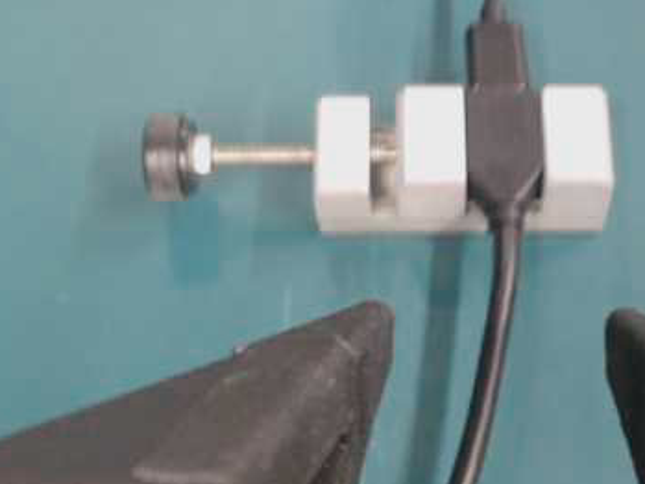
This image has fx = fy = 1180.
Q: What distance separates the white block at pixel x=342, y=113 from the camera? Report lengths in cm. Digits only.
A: 25.0
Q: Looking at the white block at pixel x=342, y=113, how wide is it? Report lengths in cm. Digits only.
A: 1.1
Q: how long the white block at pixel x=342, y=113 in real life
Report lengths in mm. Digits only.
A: 28
